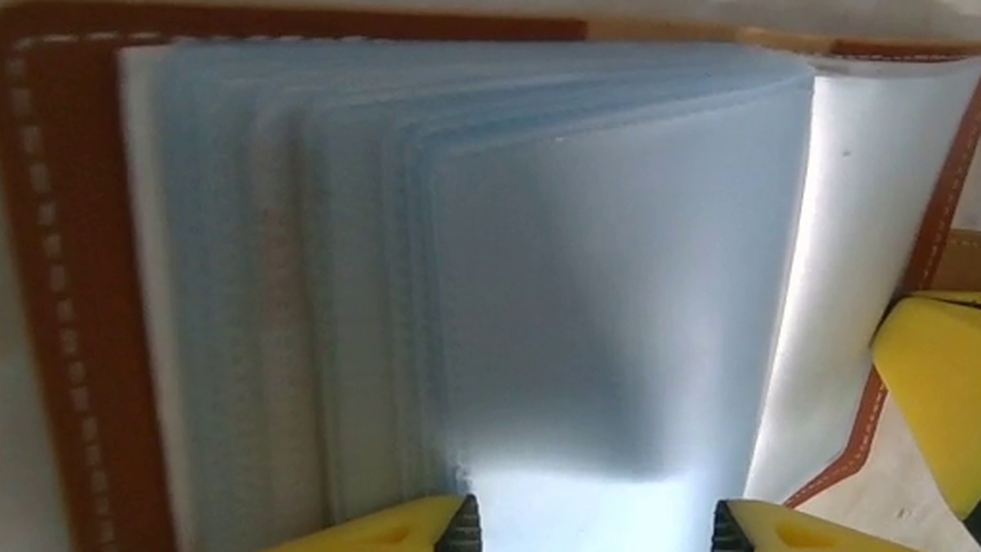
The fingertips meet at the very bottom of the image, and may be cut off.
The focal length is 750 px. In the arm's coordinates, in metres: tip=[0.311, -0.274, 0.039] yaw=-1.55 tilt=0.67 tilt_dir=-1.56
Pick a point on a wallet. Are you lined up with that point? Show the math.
Wallet: at (58, 291)
Spot straight below the gripper: (557, 495)
Error right in the image ≈ -0.045 m
Error up in the image ≈ 0.039 m
Image right, in the arm's axes = (cos(yaw), sin(yaw)) = (cos(-1.55), sin(-1.55)) = (0.021, -1.000)
Image up, in the arm's axes = (-sin(yaw), cos(yaw)) = (1.000, 0.021)
Move = error right * image right + error up * image up = -0.045 * (0.021, -1.000) + 0.039 * (1.000, 0.021) = (0.038, 0.046) m
Goal = tip + move = (0.311, -0.274) + (0.038, 0.046) = (0.349, -0.228) m
Distance to move = sqrt(0.038^2 + 0.046^2) = 0.060 m
Lined up (within 0.02 m)? 0.060 >= 0.02, so no
